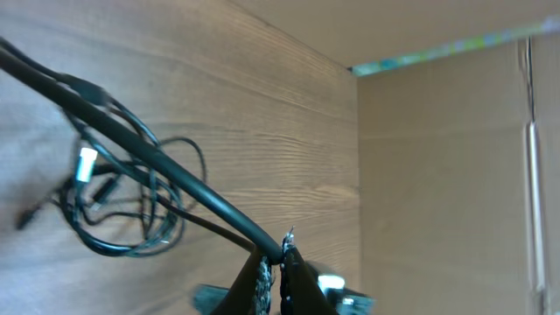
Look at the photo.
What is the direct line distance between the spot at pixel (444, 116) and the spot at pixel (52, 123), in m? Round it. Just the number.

0.86

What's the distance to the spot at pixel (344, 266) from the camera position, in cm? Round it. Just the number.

85

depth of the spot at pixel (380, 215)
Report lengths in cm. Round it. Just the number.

90

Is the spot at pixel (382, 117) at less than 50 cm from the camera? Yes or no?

no

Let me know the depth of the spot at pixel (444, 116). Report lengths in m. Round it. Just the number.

0.79

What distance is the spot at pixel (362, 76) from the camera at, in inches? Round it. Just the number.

38

